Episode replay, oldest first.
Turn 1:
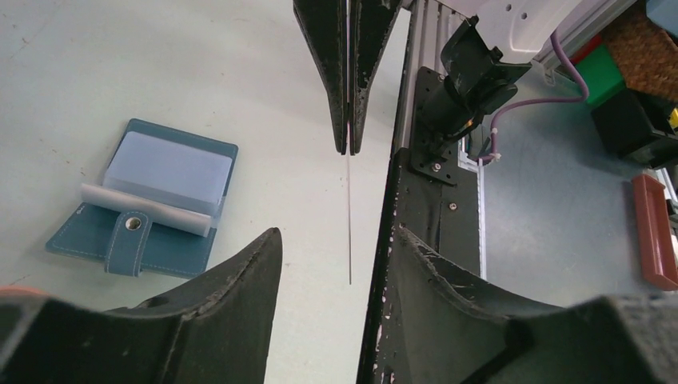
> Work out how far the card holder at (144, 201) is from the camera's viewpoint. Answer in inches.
10
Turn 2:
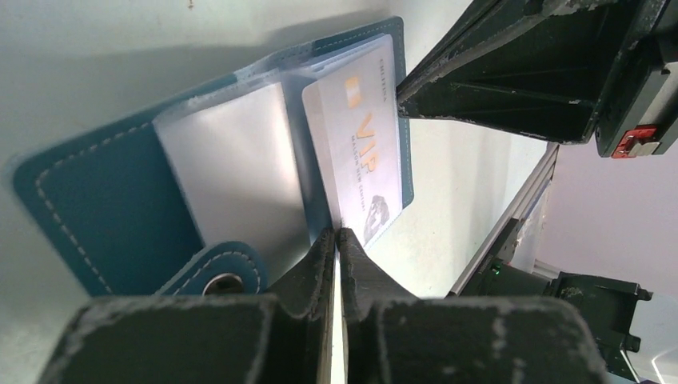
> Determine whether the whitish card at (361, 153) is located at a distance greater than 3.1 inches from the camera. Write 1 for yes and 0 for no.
1
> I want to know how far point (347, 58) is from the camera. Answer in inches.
5
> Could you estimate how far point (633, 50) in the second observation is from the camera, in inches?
4
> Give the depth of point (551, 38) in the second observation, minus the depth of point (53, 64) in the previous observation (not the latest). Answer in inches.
-9
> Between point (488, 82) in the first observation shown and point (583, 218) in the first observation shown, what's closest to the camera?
point (488, 82) in the first observation shown
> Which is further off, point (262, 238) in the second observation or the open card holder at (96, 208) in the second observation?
point (262, 238) in the second observation
